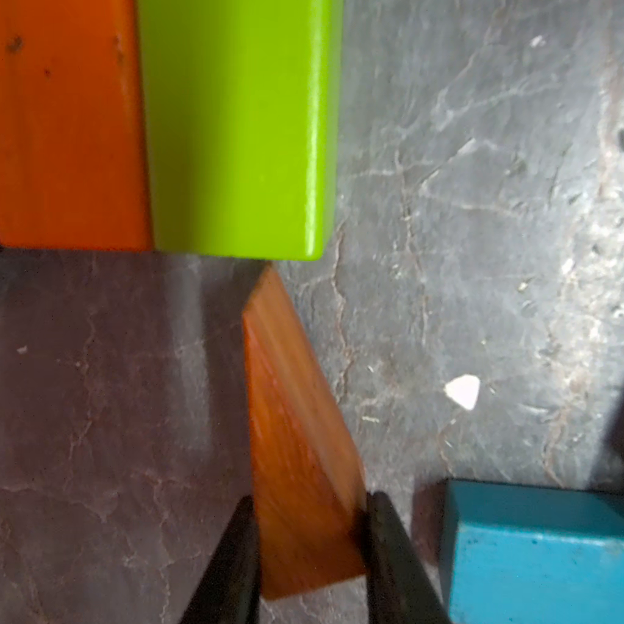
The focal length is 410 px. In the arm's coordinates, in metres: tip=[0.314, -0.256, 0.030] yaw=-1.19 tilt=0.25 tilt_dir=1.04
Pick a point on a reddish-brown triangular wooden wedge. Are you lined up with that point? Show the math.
Reddish-brown triangular wooden wedge: at (307, 464)
Spot straight below the gripper: (313, 515)
Offset right in the image ≈ 0.001 m
Offset up in the image ≈ 0.023 m
Image right, in the arm's axes = (cos(yaw), sin(yaw)) = (cos(-1.19), sin(-1.19)) = (0.372, -0.928)
Image up, in the arm's axes = (-sin(yaw), cos(yaw)) = (0.928, 0.372)
Move = offset right × image right + offset up × image up = 0.001 × (0.372, -0.928) + 0.023 × (0.928, 0.372) = (0.022, 0.008) m
Target = tip + move = (0.314, -0.256) + (0.022, 0.008) = (0.336, -0.248) m
Distance to move = √(0.022² + 0.008²) = 0.023 m
Lined up (within 0.02 m)? 0.023 ≥ 0.02, so no
